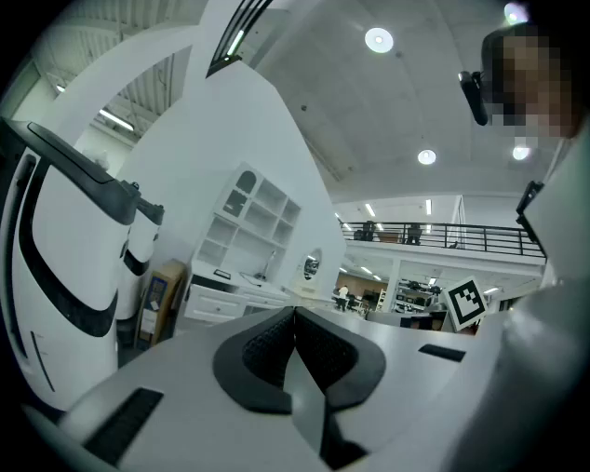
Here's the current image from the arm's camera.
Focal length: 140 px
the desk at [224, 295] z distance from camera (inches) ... 32
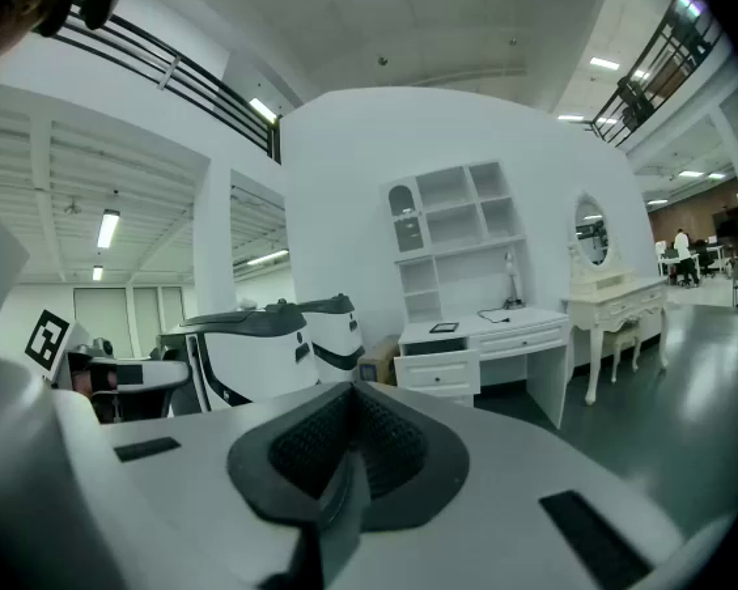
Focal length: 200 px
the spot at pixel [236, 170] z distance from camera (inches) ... 56
